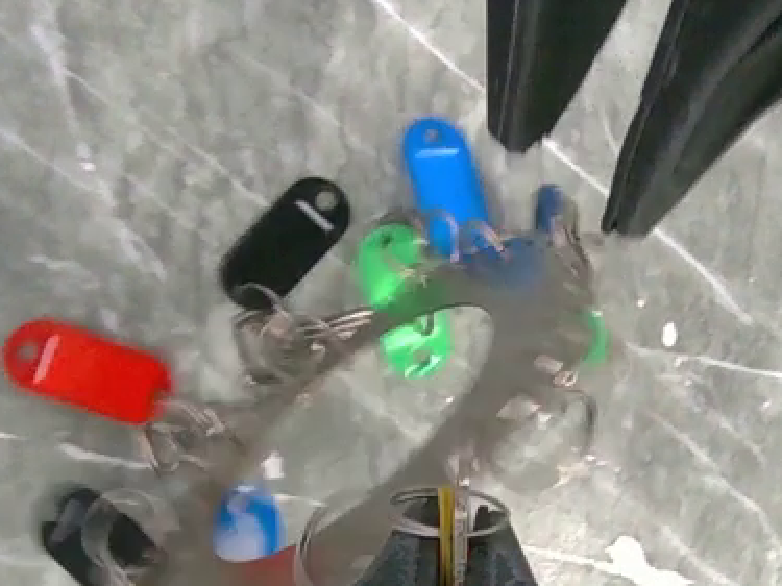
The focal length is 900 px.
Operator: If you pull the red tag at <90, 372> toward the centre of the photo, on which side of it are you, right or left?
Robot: right
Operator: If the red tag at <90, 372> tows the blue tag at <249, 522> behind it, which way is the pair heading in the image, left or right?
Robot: left
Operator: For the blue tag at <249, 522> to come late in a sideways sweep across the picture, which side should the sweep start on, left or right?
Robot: right
